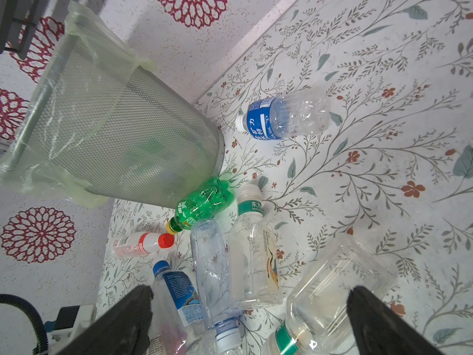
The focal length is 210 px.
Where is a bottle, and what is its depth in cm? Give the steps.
Pixel: (291, 114)
Edges: (235, 123), (327, 109)
Size in the image = √((327 − 235)² + (123 − 109)²) = 93 px
Real size ≈ 16.2 cm
Distance from the camera = focal length × real size / size in the image = 210 × 16.2 / 93 = 36.6 cm
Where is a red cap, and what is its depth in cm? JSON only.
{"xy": [166, 241], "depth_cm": 46.6}
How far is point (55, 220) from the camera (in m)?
0.706
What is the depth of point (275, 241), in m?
0.314
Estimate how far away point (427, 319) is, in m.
0.192
